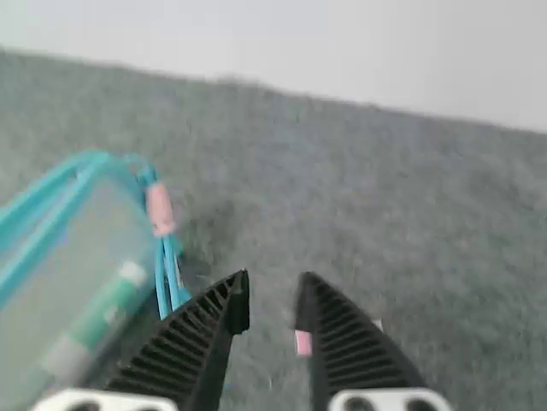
The range from the camera to the spot at (229, 163) is 512 millimetres.
As far as I can tell, the spot at (224, 111) is 591 millimetres from the camera.
Checking the spot at (508, 187) against the spot at (346, 321), the farther from the camera turns out to be the spot at (508, 187).
The camera depth at the spot at (348, 169) is 510 millimetres.
As far as I can tell, the spot at (213, 147) is 538 millimetres from the camera.
Going straight from the spot at (213, 147) to the spot at (402, 102) covers 292 millimetres.
